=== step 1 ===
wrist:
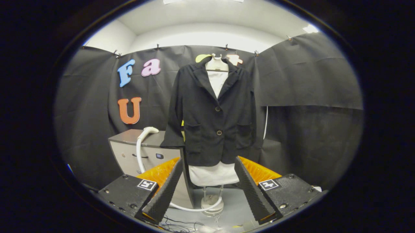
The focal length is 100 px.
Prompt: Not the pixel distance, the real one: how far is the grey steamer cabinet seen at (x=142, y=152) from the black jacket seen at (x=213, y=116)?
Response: My estimate is 46.2 centimeters.

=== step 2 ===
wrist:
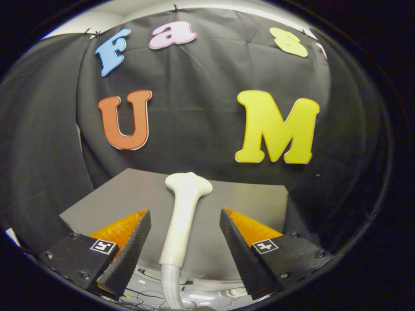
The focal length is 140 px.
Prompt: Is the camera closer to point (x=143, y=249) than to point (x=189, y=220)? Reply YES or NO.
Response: YES

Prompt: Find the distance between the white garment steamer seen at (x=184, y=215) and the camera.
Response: I'd estimate 20.1 centimeters.

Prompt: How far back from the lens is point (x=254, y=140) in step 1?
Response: The depth is 58.0 centimeters.

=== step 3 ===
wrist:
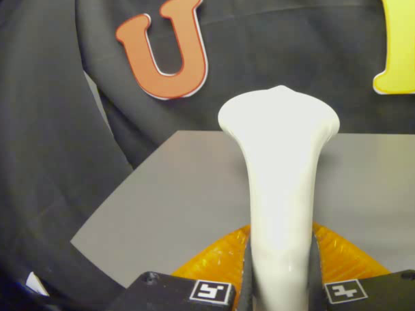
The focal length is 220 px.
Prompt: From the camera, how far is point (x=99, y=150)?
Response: 68.2 centimeters.

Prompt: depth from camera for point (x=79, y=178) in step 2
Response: Depth: 49.3 centimeters.

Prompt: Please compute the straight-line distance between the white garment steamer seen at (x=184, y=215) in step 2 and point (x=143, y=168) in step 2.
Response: Somewhere around 47.0 centimeters.

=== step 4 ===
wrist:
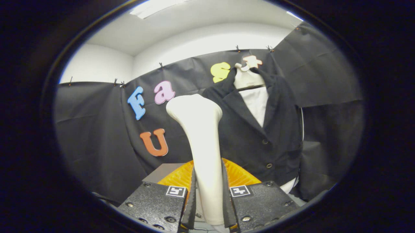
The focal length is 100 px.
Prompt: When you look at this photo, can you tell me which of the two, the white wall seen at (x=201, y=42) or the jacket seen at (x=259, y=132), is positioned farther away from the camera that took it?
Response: I think the white wall.

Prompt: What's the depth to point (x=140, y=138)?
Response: 86.4 centimeters.

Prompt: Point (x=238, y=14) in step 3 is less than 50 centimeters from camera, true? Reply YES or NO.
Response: YES

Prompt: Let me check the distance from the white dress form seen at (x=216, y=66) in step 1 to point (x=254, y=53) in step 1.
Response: roughly 100.8 centimeters

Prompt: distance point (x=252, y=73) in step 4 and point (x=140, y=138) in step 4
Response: 111.7 centimeters or so.

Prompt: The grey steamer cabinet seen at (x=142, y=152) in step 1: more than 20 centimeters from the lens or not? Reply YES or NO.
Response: YES

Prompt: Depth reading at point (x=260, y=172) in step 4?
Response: 31.6 centimeters from the camera.

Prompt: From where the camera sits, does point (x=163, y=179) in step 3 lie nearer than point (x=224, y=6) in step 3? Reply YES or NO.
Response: YES

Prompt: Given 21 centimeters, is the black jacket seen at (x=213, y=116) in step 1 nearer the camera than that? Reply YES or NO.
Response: NO

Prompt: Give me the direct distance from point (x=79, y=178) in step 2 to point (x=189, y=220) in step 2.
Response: My estimate is 71.2 centimeters.

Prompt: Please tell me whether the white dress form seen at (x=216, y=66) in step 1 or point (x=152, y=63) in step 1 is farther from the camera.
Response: Point (x=152, y=63) in step 1, by depth.

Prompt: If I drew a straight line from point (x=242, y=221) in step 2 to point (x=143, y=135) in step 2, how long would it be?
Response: Around 53.7 centimeters.

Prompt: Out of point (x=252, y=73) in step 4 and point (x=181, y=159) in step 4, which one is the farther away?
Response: That's point (x=181, y=159) in step 4.

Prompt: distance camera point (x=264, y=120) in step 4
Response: Maybe 34.4 centimeters.

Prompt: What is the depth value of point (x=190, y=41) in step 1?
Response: Close to 87.7 centimeters.

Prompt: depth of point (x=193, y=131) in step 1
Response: Close to 47.6 centimeters.

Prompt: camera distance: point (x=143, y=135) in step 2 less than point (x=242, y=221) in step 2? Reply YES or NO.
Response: NO

